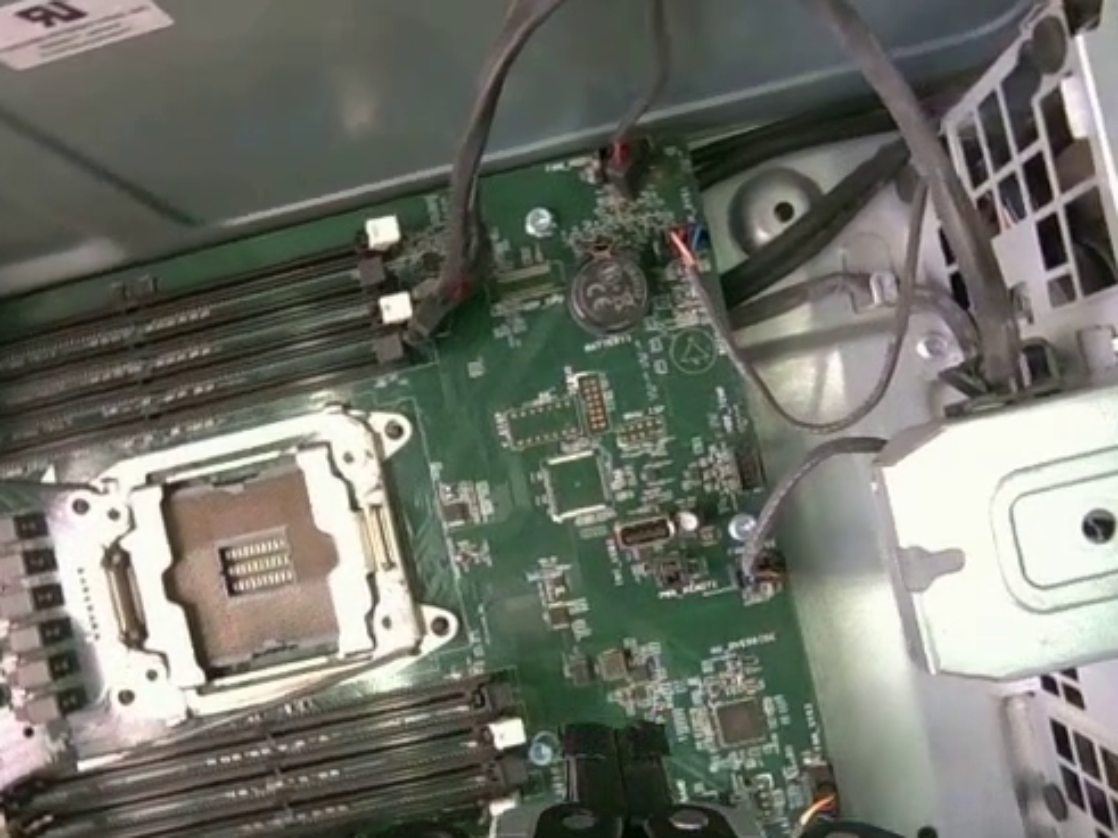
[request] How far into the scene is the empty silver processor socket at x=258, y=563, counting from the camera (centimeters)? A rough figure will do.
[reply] 25 centimeters.
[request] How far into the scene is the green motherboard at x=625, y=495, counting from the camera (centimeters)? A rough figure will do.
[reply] 25 centimeters.
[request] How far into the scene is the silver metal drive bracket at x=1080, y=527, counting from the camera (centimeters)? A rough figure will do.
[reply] 16 centimeters.
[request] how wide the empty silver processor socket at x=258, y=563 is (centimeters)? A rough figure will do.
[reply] 10 centimeters.
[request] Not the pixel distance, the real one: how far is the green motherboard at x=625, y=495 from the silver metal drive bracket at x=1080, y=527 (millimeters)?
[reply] 117 millimeters.
